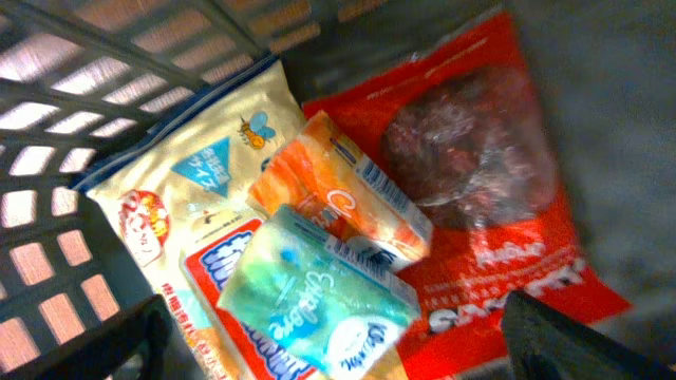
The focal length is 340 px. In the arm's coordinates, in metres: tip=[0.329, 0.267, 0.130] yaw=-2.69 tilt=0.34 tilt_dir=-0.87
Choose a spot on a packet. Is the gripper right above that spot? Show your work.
Packet: at (320, 299)
Where the gripper would land: (346, 258)
Offset right in the image ~ -0.011 m
Offset up in the image ~ -0.017 m
Image right, in the arm's axes = (cos(yaw), sin(yaw)) = (cos(-2.69), sin(-2.69)) = (-0.900, -0.436)
Image up, in the arm's axes = (-sin(yaw), cos(yaw)) = (0.436, -0.900)
Move = offset right * image right + offset up * image up = -0.011 * (-0.900, -0.436) + (-0.017) * (0.436, -0.900) = (0.002, 0.020) m
New position = tip + move = (0.329, 0.267) + (0.002, 0.020) = (0.331, 0.287) m
Length of the move = sqrt(0.002**2 + 0.020**2) = 0.02010 m
Lined up (within 0.02 m)? 0.02010 >= 0.02, so no
